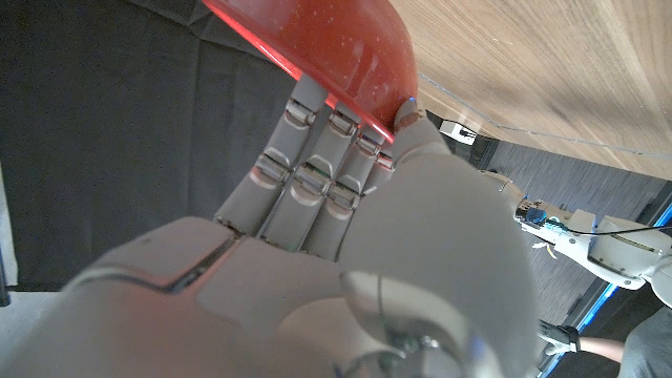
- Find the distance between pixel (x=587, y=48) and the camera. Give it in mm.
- 249 mm
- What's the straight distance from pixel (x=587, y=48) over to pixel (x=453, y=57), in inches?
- 7.0 in
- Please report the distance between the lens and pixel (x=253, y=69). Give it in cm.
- 65.2 cm
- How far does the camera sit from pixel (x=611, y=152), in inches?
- 21.1 in
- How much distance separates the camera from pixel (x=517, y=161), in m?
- 1.856 m
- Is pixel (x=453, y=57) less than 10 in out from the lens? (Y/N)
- N
